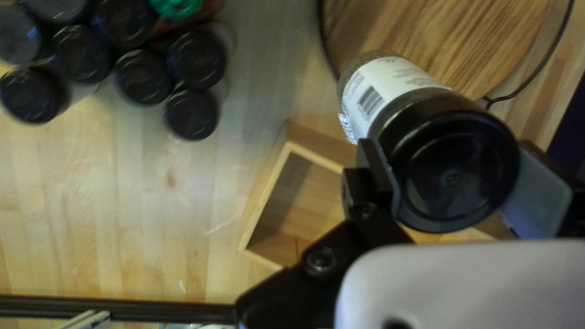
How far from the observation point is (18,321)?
0.527 meters

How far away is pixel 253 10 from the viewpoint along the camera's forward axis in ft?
1.215

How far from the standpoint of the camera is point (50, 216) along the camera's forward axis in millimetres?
458

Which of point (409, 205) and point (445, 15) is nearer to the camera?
point (409, 205)

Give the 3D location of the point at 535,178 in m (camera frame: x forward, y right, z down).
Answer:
(0.135, 0.089, 0.005)

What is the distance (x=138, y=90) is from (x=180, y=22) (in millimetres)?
62

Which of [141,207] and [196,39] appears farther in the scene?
[141,207]

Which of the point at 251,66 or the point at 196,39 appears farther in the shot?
the point at 251,66

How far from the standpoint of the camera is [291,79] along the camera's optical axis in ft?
1.326

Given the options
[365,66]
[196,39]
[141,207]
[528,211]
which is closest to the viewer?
[528,211]

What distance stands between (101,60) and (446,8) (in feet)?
1.039

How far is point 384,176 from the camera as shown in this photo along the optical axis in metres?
0.140

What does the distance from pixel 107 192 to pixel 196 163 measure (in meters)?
0.115

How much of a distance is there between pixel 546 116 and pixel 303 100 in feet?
0.977

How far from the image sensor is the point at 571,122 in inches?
23.79

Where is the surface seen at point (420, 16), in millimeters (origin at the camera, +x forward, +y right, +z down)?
(361, 127, -147)

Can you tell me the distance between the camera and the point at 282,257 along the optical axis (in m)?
0.435

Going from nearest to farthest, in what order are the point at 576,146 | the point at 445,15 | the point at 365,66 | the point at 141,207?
the point at 365,66
the point at 445,15
the point at 141,207
the point at 576,146

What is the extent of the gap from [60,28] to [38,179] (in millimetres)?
238

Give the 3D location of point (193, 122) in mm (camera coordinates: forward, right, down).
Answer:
(306, -82, -35)

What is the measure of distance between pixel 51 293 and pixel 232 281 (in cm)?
24.5

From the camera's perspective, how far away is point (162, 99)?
0.297 m

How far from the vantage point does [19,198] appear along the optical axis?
1.457 feet
